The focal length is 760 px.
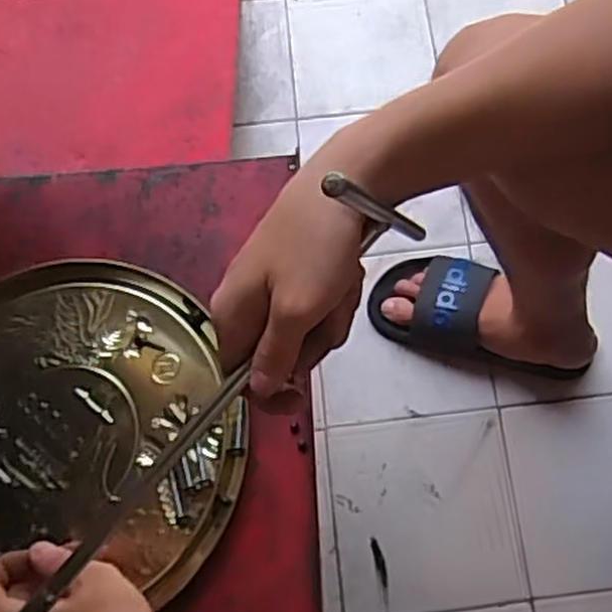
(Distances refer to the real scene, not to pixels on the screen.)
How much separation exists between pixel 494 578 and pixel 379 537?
13.1cm

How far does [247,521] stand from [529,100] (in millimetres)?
356

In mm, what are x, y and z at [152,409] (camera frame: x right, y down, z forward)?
(-111, 73, 588)

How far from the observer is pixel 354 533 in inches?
34.45

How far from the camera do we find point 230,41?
3.207 feet

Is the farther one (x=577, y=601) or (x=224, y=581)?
(x=577, y=601)

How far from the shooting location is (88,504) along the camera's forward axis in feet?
1.883

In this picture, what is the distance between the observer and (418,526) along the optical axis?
87.5 centimetres

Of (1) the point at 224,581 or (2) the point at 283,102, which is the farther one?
(2) the point at 283,102

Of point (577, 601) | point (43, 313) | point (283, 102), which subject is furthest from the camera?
point (283, 102)

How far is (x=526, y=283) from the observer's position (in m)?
0.702

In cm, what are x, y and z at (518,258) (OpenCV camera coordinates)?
(18.9, -4.3, 66.3)

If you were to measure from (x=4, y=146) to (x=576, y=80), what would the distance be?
2.303 feet

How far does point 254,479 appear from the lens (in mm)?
575

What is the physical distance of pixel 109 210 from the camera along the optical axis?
63.4 cm

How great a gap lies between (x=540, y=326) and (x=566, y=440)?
182 mm

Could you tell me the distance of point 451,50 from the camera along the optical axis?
0.488 m

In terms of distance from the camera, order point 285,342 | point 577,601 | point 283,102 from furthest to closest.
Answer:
point 283,102 → point 577,601 → point 285,342

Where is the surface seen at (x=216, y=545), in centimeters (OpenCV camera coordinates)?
(-6.0, 16.2, 56.5)

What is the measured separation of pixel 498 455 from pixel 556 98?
58.4 centimetres

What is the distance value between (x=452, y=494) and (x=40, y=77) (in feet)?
2.272

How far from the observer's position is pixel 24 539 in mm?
569
